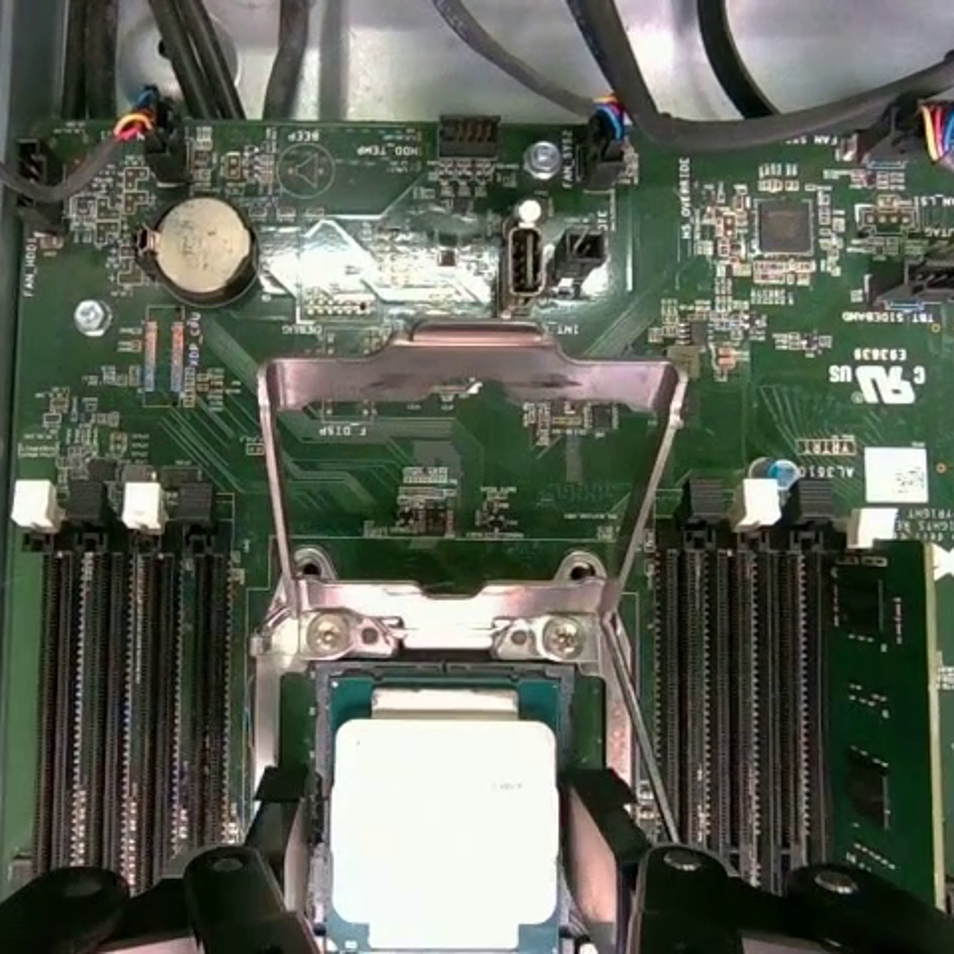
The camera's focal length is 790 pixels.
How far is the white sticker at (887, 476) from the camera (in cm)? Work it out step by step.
Physical size ≈ 1.3 cm
Opposite edges: (865, 476), (927, 476)
Apparent size = 927 - 865 = 62 px
Distance = focal length * physical size / apparent size = 790 * 1.3 / 62 = 16.6 cm
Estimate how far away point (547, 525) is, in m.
0.16
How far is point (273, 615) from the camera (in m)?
0.16
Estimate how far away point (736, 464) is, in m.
0.16
